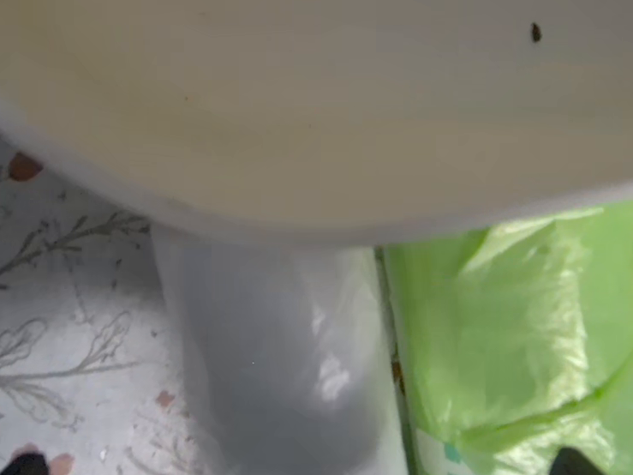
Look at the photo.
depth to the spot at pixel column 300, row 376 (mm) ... 101
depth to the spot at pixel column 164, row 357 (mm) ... 136
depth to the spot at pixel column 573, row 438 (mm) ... 125
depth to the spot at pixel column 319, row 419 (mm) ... 104
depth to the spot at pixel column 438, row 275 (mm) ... 125
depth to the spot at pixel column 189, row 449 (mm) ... 144
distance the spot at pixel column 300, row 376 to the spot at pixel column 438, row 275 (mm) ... 40
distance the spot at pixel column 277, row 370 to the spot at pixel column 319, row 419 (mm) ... 12
